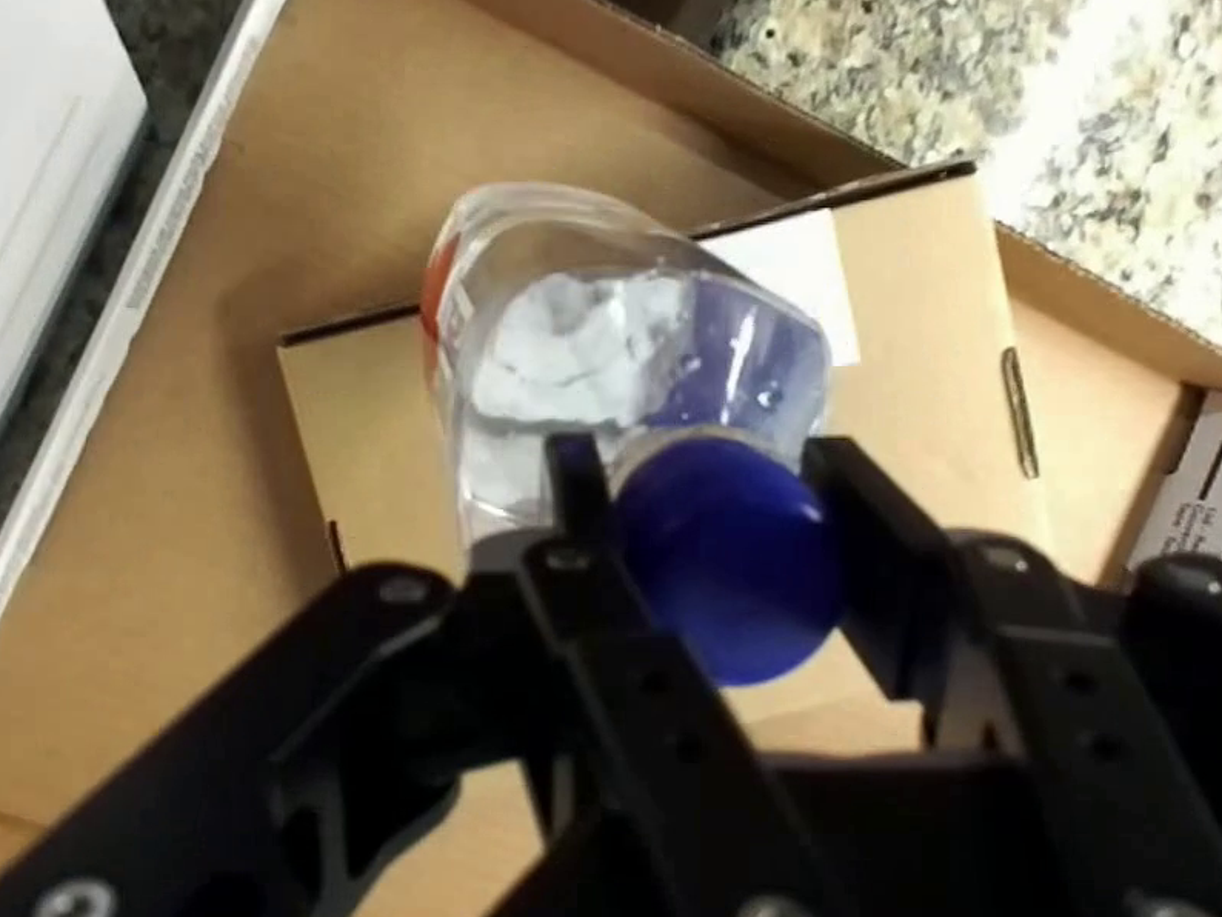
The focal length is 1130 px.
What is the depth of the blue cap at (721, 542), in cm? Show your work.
True size ≈ 3.4 cm
Edge pixels: (648, 459), (816, 648)
Apparent size = √((816 − 648)² + (648 − 459)²) = 253 px
Distance from the camera = focal length × true size ÷ apparent size = 1130 × 3.4 ÷ 253 = 15.2 cm
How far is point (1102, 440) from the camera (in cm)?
45.2
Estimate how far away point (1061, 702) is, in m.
0.095
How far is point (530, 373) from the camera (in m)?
0.197
